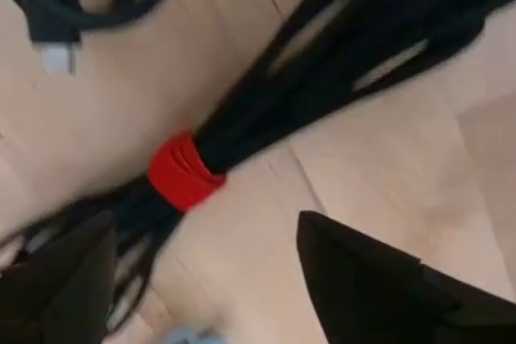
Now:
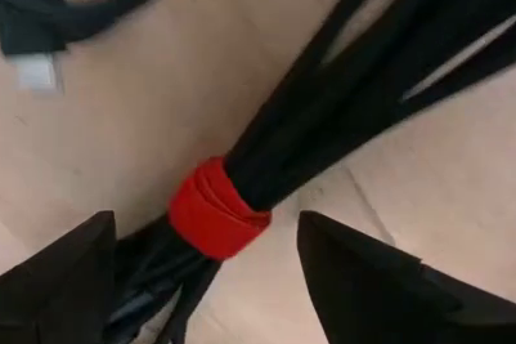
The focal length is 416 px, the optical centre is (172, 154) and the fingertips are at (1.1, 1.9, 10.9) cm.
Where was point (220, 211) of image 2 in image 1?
[188, 174]
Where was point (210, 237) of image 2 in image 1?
[179, 193]
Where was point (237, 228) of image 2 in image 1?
[200, 187]
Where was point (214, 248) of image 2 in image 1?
[181, 201]
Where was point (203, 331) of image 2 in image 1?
[168, 270]
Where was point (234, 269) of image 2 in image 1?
[196, 219]
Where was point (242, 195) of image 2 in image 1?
[205, 162]
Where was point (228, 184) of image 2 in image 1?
[195, 155]
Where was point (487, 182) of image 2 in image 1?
[396, 166]
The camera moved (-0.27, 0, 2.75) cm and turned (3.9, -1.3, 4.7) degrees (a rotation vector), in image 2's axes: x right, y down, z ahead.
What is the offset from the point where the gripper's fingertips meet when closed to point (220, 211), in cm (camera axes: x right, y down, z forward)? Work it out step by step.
In image 1: (188, 174)
Lens distortion: small
Without the rotation = (188, 174) rotated by (-3.9, 1.3, -4.7) degrees = (200, 201)
Shift in x = 200 - 220 = -20 px
Pixels from centre = 200 - 172 = 28 px
Depth = (focal length · move right - pixels from centre · move ahead) / shift = (416 · (-0.27) - 28 · 2.75) / (-20) = (-112.32 - 77) / (-20) = -189.32 / (-20) = 9.5 cm
Right of the camera = (x - centre x) · depth / focal length = (220 - 172) · 9.5 / 416 = 1.1 cm
Down from the camera = (y - centre y) · depth / focal length = (211 - 154) · 9.5 / 416 = 1.3 cm
From the fingertips = (right, down, depth) - fingertips = (1.1, 1.3, 9.5) - (1.1, 1.9, 10.9) = (0.0, -0.6, -1.4) cm
Would the fingertips close on that exact spot? maybe
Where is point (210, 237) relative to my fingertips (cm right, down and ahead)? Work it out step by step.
In image 1: (179, 193)
Lens distortion: small
Without the rotation = (179, 193) rotated by (-3.9, 1.3, -4.7) degrees = (193, 221)
Shift in x = 193 - 210 = -17 px
Pixels from centre = 193 - 172 = 21 px
Depth = (focal length · move right - pixels from centre · move ahead) / shift = (416 · (-0.27) - 21 · 2.75) / (-17) = (-112.32 - 57.75) / (-17) = -170.07 / (-17) = 10.0 cm
Right of the camera = (x - centre x) · depth / focal length = (210 - 172) · 10.0 / 416 = 0.9 cm
Down from the camera = (y - centre y) · depth / focal length = (237 - 154) · 10.0 / 416 = 2.0 cm
From the fingertips = (right, down, depth) - fingertips = (0.9, 2.0, 10.0) - (1.1, 1.9, 10.9) = (-0.2, 0.1, -0.9) cm
Would the fingertips close on that exact spot? yes
